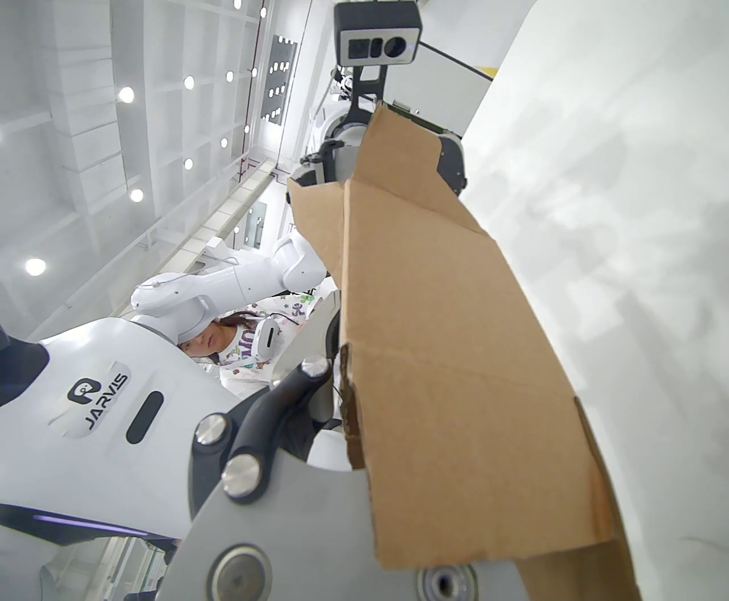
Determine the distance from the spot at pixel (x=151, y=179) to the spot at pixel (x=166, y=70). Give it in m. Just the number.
1.72
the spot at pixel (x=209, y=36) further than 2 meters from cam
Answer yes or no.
Yes
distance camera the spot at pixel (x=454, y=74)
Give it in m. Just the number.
1.22
